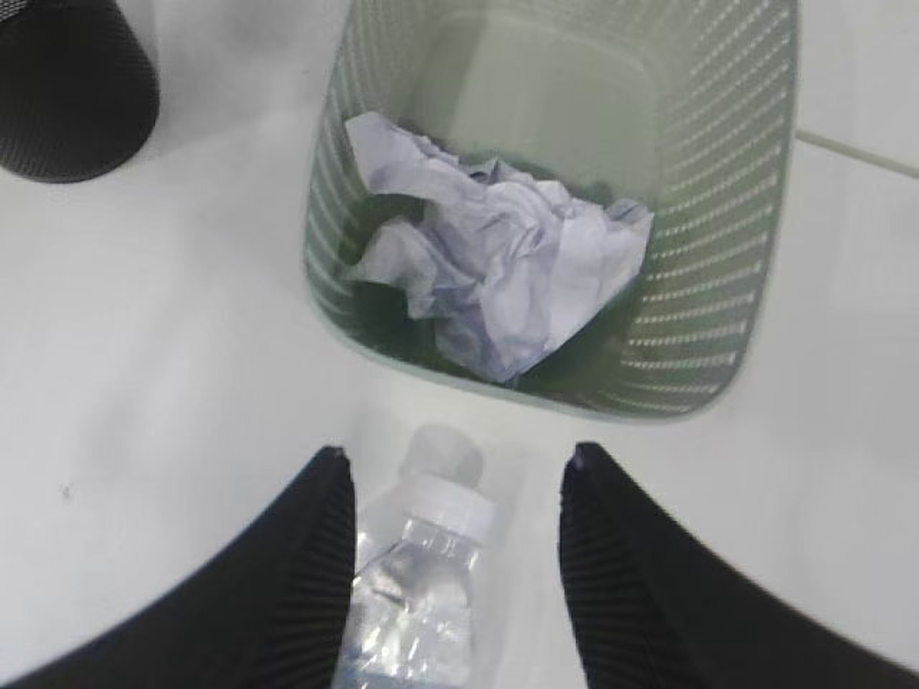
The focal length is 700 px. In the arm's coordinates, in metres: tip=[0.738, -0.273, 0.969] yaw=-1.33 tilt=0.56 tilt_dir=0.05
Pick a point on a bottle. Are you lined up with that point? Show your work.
Bottle: at (409, 639)
Where the gripper would land: (396, 428)
Error right in the picture ≈ 0.002 m
Error up in the picture ≈ -0.067 m
Picture right, in the arm's axes = (cos(yaw), sin(yaw)) = (cos(-1.33), sin(-1.33)) = (0.238, -0.971)
Picture up, in the arm's axes = (-sin(yaw), cos(yaw)) = (0.971, 0.238)
Move = error right × picture right + error up × picture up = 0.002 × (0.238, -0.971) + (-0.067) × (0.971, 0.238) = (-0.065, -0.018) m
Goal = tip + move = (0.738, -0.273) + (-0.065, -0.018) = (0.673, -0.291) m
Length of the move = √((-0.065)² + (-0.018)²) = 0.067 m
Lined up (within 0.02 m)? 0.067 ≥ 0.02, so no
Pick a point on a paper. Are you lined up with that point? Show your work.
Paper: at (511, 261)
Where the gripper would land: (396, 428)
Error right in the picture ≈ 0.037 m
Error up in the picture ≈ 0.061 m
Picture right, in the arm's axes = (cos(yaw), sin(yaw)) = (cos(-1.33), sin(-1.33)) = (0.238, -0.971)
Picture up, in the arm's axes = (-sin(yaw), cos(yaw)) = (0.971, 0.238)
Move = error right × picture right + error up × picture up = 0.037 × (0.238, -0.971) + 0.061 × (0.971, 0.238) = (0.068, -0.021) m
Goal = tip + move = (0.738, -0.273) + (0.068, -0.021) = (0.806, -0.294) m
Length of the move = √(0.068² + (-0.021)²) = 0.071 m
Lined up (within 0.02 m)? 0.071 ≥ 0.02, so no
